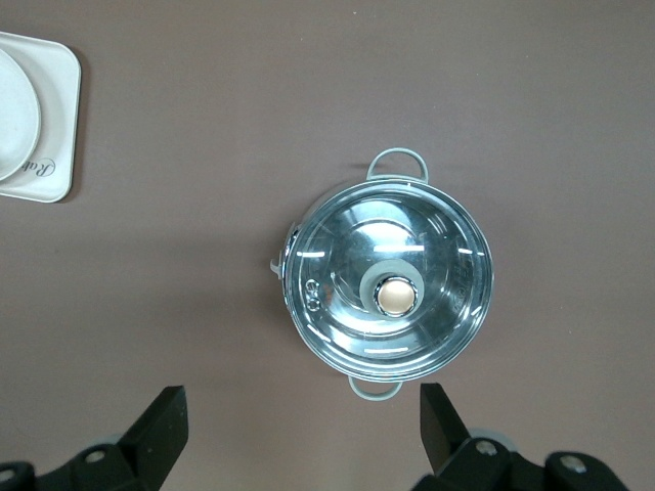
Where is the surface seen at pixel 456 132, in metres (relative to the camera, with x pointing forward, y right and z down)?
(0.566, 0.182, -0.164)

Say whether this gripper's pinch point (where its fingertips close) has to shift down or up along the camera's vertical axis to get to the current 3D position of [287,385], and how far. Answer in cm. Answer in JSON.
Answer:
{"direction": "down", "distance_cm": 15.7}

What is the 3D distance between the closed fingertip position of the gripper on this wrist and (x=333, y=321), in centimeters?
33.9

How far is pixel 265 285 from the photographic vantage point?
598mm

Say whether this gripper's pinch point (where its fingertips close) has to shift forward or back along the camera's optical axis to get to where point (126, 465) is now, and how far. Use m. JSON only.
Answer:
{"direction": "back", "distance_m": 0.064}

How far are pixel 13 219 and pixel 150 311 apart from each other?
0.790ft

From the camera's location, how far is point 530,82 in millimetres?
556

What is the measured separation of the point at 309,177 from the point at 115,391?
455 mm

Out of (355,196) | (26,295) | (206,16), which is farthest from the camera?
(26,295)

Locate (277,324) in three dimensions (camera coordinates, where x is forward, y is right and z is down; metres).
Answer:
(0.607, -0.080, 0.119)

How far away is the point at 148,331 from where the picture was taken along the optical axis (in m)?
0.608

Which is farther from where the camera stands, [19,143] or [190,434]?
[190,434]

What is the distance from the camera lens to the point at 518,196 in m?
0.579

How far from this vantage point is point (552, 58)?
55.2 centimetres

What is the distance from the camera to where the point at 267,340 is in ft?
2.002

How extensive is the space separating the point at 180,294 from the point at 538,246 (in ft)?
1.785

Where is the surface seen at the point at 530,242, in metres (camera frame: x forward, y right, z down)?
(0.589, 0.300, -0.006)

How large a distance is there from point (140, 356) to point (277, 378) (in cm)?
21.6

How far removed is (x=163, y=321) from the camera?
1.987 ft

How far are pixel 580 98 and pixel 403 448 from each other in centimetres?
59.4

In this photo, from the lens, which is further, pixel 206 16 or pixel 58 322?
pixel 58 322

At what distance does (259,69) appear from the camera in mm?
553

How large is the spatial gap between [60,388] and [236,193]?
16.55 inches

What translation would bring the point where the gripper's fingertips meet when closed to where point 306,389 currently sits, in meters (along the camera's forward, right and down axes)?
(0.458, -0.026, 0.164)

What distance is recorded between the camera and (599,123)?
1.850 ft

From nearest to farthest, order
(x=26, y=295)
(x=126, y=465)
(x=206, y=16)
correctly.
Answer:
(x=126, y=465)
(x=206, y=16)
(x=26, y=295)

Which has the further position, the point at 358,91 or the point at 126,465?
the point at 358,91
